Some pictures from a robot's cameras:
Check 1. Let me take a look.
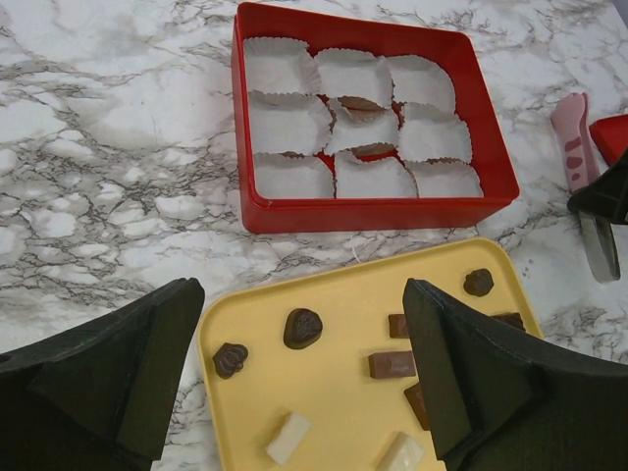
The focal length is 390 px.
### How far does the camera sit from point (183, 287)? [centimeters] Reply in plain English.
It's about 14 centimetres away.

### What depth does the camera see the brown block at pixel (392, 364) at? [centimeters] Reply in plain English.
The depth is 31 centimetres.

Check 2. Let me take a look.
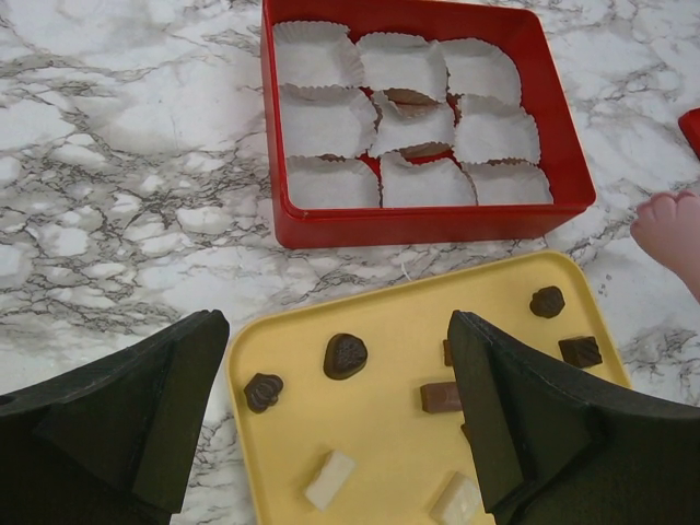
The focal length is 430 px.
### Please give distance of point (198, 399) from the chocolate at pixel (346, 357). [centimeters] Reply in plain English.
Roughly 18 centimetres.

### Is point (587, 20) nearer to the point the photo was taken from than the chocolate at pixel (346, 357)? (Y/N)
N

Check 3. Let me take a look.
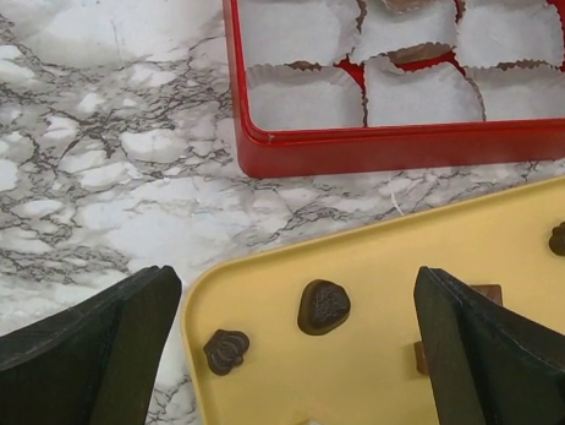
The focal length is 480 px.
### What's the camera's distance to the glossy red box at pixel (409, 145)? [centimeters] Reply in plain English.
Around 28 centimetres.

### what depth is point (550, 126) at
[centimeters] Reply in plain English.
Its depth is about 28 centimetres.

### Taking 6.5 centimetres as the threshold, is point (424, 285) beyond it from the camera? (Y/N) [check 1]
Y

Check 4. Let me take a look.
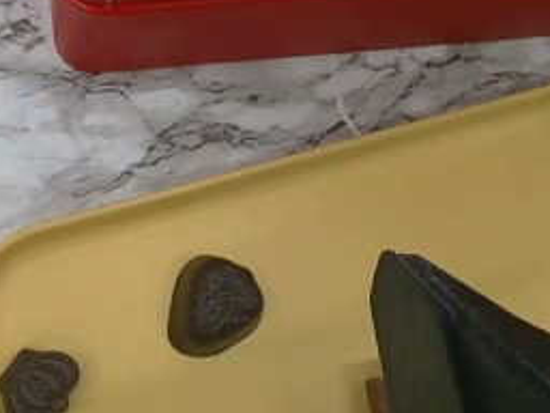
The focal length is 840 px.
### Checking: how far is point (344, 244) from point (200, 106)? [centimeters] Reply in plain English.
~7 centimetres

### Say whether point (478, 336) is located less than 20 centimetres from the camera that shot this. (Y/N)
Y

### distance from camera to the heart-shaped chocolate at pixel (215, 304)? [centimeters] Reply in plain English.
The camera is 27 centimetres from the heart-shaped chocolate at pixel (215, 304).

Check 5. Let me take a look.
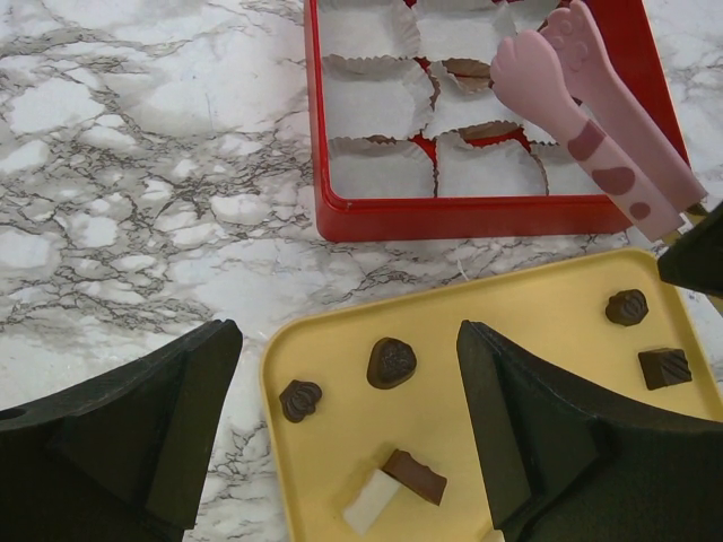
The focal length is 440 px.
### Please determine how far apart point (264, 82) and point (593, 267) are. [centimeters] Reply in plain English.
I'd say 28 centimetres.

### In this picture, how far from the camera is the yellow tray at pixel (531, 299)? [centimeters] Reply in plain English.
Approximately 32 centimetres.

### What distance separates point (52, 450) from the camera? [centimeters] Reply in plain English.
I'd say 6 centimetres.

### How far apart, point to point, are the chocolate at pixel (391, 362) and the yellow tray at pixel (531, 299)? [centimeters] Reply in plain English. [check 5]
Around 12 centimetres.

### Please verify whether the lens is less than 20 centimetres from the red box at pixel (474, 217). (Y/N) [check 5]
N

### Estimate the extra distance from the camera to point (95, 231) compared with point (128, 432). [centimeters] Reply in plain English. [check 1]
About 21 centimetres further away.

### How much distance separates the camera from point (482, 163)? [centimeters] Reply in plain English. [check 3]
It's roughly 33 centimetres from the lens.

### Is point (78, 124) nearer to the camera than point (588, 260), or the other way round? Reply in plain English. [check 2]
Point (78, 124) is closer.

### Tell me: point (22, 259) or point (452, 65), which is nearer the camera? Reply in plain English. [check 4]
Point (22, 259) is closest.

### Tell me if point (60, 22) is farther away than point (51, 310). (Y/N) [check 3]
Y

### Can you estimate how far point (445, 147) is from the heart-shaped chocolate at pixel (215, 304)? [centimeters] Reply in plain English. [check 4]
They're about 11 centimetres apart.

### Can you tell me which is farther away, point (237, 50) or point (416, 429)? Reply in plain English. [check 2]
Point (237, 50) is deeper.

